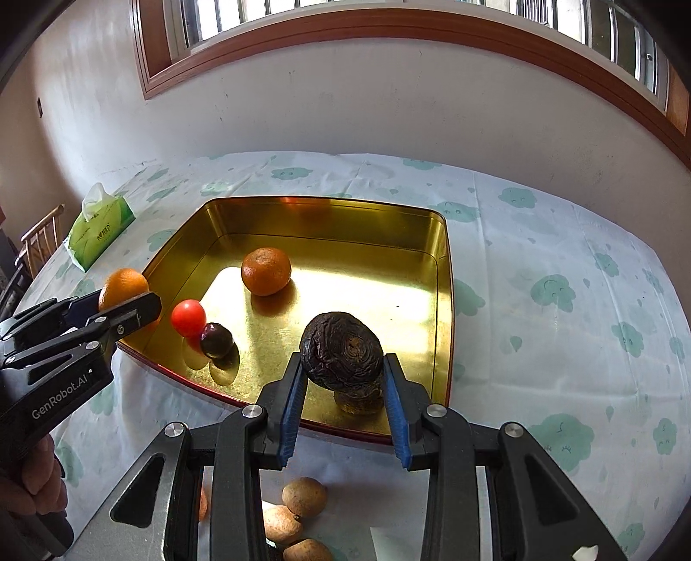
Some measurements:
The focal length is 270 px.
* **true width of the round orange @ (x=264, y=269):** 4.1 cm
* **the round orange @ (x=264, y=269) z distance from camera:** 20.0 cm
